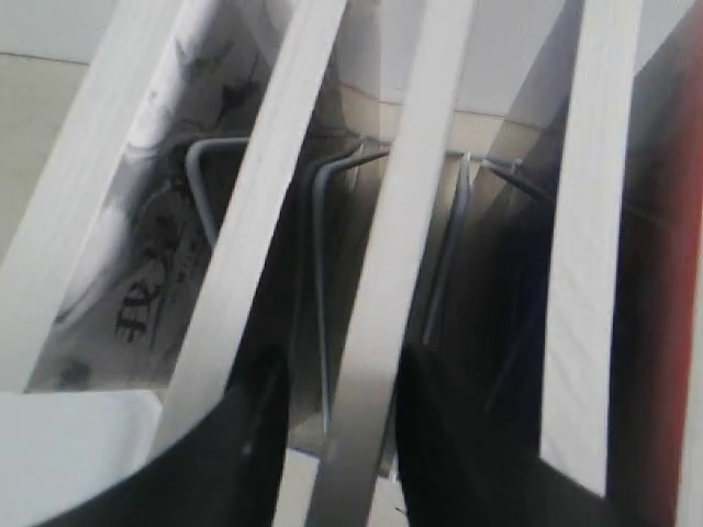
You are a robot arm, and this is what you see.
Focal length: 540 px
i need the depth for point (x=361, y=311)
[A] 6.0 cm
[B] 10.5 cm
[B] 10.5 cm
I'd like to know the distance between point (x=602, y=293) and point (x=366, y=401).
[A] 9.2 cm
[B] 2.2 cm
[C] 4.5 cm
[C] 4.5 cm
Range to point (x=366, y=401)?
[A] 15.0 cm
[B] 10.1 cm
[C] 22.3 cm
[B] 10.1 cm
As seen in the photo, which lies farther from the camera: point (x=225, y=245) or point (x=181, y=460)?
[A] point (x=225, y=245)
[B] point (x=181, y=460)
[A] point (x=225, y=245)
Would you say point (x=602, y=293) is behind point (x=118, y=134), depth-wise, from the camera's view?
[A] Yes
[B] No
[B] No
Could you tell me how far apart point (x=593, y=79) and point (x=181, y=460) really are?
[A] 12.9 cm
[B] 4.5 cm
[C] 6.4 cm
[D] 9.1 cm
[D] 9.1 cm
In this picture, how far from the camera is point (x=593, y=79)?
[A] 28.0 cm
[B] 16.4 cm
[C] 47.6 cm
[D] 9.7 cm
[D] 9.7 cm
